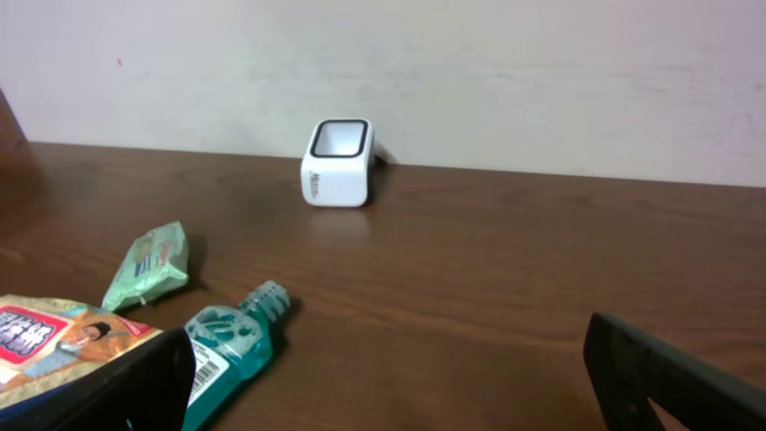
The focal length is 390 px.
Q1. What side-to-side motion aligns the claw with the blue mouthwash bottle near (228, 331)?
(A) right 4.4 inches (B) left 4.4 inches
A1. (B) left 4.4 inches

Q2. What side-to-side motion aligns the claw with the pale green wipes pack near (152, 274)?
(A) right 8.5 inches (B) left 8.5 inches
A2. (B) left 8.5 inches

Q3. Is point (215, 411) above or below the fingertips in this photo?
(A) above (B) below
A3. (B) below

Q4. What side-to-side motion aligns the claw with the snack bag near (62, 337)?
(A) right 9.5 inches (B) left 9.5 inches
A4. (B) left 9.5 inches

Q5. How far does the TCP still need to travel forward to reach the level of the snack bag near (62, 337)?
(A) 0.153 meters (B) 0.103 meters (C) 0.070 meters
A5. (A) 0.153 meters

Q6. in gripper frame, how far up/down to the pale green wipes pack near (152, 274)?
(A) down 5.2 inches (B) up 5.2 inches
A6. (A) down 5.2 inches

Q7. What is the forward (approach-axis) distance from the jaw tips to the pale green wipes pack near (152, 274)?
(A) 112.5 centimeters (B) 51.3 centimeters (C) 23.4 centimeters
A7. (C) 23.4 centimeters

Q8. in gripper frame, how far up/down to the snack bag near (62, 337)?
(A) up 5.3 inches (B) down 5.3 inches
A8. (B) down 5.3 inches

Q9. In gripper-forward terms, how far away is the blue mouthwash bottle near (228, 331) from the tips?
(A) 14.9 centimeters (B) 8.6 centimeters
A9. (A) 14.9 centimeters

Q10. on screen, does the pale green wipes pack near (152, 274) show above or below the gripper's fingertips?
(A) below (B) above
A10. (B) above

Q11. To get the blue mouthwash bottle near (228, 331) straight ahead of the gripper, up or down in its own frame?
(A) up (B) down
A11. (B) down

